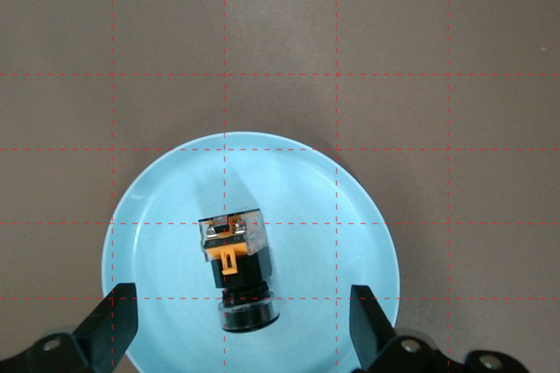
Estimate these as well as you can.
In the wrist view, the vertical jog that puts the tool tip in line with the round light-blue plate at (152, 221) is 0.020 m up.
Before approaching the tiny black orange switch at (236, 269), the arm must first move 0.006 m left and 0.003 m up.
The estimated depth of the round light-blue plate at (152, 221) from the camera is 0.241 m.
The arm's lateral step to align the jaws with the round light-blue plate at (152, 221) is 0.066 m left.
